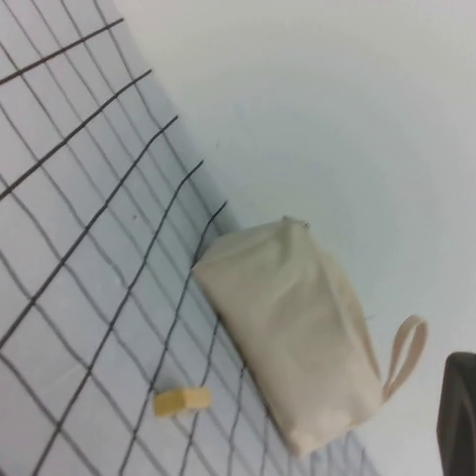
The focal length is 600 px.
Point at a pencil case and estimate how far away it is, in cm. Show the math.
Pixel: (293, 332)
Opposite edges: (264, 224), (374, 415)
Apparent size = √((374 - 264)² + (415 - 224)²) = 220 px
True size ≈ 19.6 cm
Depth = focal length × true size / apparent size = 600 × 19.6 / 220 = 53.5 cm
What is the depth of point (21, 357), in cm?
28.5
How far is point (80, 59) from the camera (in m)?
0.478
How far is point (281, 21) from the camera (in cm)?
55.7
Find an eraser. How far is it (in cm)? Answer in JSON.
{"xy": [182, 402], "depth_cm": 37.7}
